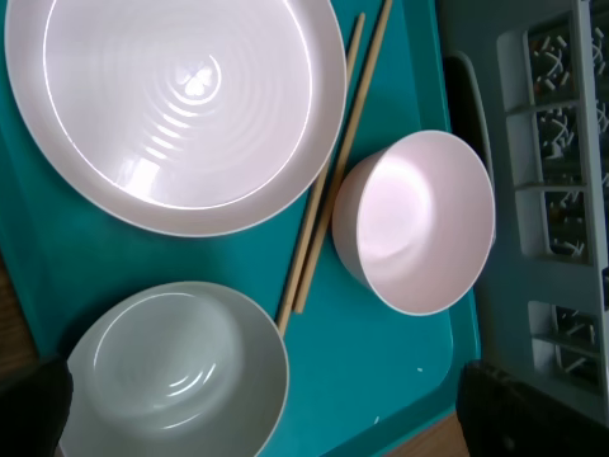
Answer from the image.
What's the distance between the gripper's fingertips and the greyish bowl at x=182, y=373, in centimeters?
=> 18.1 cm
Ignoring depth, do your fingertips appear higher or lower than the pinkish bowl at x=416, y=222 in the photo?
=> Lower
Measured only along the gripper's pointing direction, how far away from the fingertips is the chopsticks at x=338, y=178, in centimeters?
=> 20.3 cm
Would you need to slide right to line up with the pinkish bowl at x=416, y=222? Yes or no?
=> Yes
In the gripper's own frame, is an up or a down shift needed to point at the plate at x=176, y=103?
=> Up
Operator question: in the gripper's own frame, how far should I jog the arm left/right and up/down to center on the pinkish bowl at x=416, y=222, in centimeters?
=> Right 11.5 cm, then down 6.2 cm
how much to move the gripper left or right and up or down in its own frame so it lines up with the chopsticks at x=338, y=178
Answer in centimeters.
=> Right 4.9 cm, then down 2.2 cm
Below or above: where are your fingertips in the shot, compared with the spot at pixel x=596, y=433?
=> Above
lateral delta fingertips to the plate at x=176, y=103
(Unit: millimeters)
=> Left 53 mm
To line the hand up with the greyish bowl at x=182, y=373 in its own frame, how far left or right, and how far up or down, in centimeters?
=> Left 5.3 cm, then down 12.3 cm
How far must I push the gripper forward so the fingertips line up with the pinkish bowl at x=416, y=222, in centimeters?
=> 21.6 cm
